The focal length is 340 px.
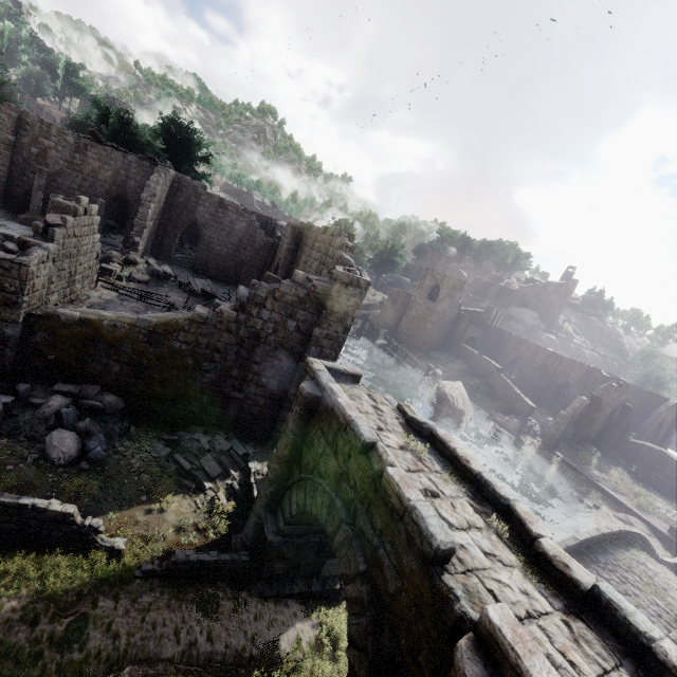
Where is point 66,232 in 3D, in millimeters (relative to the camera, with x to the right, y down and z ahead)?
(-9499, -3707, 11805)

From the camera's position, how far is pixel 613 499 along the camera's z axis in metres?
26.9

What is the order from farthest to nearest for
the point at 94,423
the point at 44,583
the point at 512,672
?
the point at 94,423 → the point at 44,583 → the point at 512,672

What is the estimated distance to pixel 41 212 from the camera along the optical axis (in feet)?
81.5

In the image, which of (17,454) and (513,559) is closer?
(513,559)

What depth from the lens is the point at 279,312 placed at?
12109mm

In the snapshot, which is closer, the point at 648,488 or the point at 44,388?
the point at 44,388

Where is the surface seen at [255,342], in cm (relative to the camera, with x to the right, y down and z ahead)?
(-301, 13, 1226)

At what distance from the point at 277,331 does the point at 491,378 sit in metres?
36.2

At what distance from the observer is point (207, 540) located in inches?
361

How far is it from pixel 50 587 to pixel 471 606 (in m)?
7.33

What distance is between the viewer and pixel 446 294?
4722 centimetres

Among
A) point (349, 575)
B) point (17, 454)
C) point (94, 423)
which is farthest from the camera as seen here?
point (94, 423)

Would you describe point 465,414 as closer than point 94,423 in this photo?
No

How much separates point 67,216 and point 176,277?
475 inches

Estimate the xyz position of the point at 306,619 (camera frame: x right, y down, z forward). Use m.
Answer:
(-0.81, 7.04, 8.48)

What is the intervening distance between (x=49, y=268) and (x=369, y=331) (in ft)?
145

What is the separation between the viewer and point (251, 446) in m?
12.7

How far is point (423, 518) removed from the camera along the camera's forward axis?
4.39 meters

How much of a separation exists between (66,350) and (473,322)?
54.1 meters

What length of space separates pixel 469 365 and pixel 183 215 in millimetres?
37591

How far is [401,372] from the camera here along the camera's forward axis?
139ft

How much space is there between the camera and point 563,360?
4381 cm
